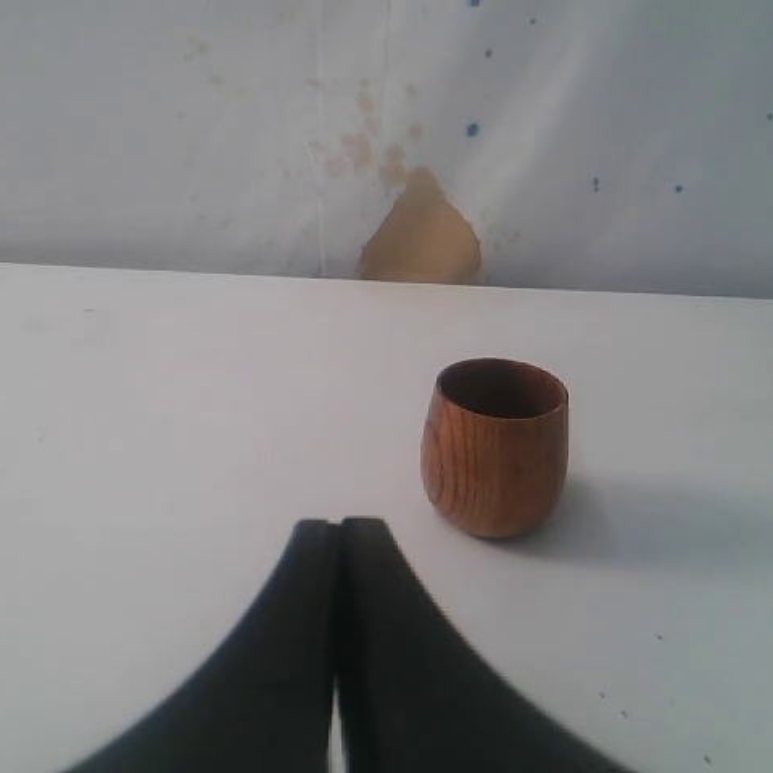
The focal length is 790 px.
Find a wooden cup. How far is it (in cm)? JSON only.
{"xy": [495, 442], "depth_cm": 38.1}
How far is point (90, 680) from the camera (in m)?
0.332
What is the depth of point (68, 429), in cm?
50.5
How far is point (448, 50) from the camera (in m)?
0.671
